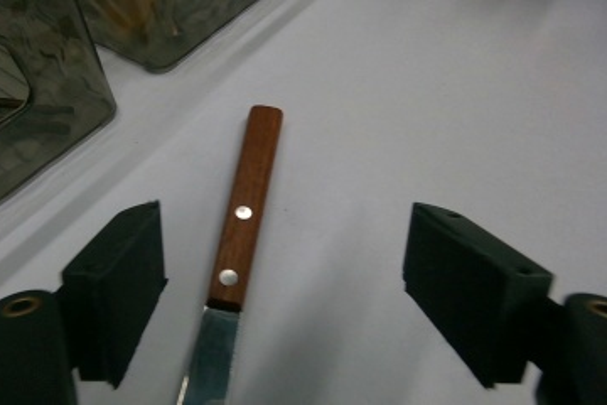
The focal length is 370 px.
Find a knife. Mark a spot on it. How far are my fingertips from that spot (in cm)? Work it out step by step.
Where the fingertips would meet: at (284, 226), depth: about 11.4 cm
Knife: at (204, 387), depth: about 11.4 cm
Forward = object depth - fingertip depth = 11.4 - 11.4 = 0.0 cm
Right of the fingertips: about -2.5 cm
Down from the fingertips: about 5.0 cm
Total distance = sqrt(forward^2 + right^2 + down^2) = sqrt(0.0^2 + (-2.5)^2 + 5.0^2) = 5.6 cm
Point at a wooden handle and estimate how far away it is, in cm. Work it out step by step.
Position in the image: (247, 205)
Edges: (227, 204), (262, 212)
Apparent size = sqrt((262 - 227)^2 + (212 - 204)^2) = 36 px
Real size: about 1.4 cm
Depth = focal length * real size / apparent size = 370 * 1.4 / 36 = 14.4 cm
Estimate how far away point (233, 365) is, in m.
0.12
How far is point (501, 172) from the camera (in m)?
0.17
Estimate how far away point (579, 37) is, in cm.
22.6
